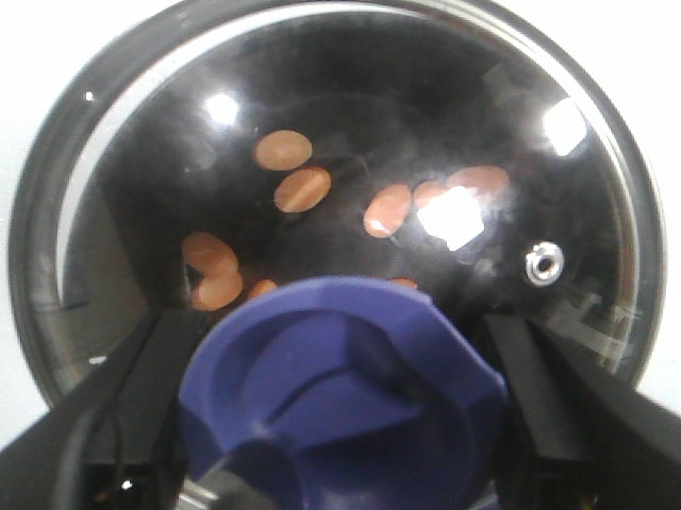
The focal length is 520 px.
In this image, the depth of the spot at x=532, y=247 is roughly 235mm.
A string stretched from the spot at x=150, y=350 to the spot at x=330, y=455 would measure 38mm.
Seen from the camera, the spot at x=309, y=449 lies at a depth of 96mm.
The picture puts the spot at x=564, y=300 at a depth of 238mm.
